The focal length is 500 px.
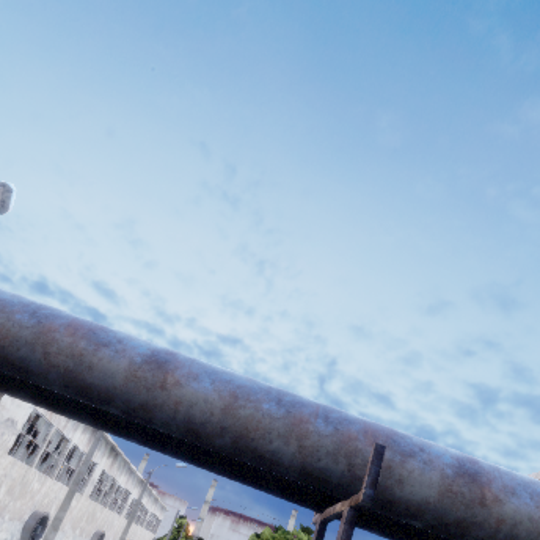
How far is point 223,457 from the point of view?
4.06 m

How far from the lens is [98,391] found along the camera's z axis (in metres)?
3.35

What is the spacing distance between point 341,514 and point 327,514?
384 millimetres

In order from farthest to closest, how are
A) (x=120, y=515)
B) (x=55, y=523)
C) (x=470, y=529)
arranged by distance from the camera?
(x=120, y=515) > (x=55, y=523) > (x=470, y=529)

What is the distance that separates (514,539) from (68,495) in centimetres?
2285

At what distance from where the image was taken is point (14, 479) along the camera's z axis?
25.1m

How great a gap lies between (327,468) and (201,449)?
132 centimetres

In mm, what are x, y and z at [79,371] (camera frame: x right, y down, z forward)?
(-1326, 729, 3351)

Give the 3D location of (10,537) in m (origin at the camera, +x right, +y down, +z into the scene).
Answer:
(-14.95, 15.55, 26.48)

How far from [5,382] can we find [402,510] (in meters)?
3.44

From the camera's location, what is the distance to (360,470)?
317 centimetres

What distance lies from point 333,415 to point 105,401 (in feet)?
5.20

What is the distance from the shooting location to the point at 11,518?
26.0 meters

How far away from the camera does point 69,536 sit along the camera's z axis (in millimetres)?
36773

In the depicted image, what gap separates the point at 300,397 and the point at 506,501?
146cm

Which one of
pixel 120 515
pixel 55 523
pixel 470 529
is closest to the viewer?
pixel 470 529

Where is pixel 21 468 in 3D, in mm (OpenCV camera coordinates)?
(-13521, 10946, 25468)

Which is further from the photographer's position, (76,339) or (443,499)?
(76,339)

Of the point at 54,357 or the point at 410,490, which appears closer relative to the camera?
the point at 410,490

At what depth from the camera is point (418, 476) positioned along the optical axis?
3161 millimetres

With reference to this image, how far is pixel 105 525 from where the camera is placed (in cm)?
4672

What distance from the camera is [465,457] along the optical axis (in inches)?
132
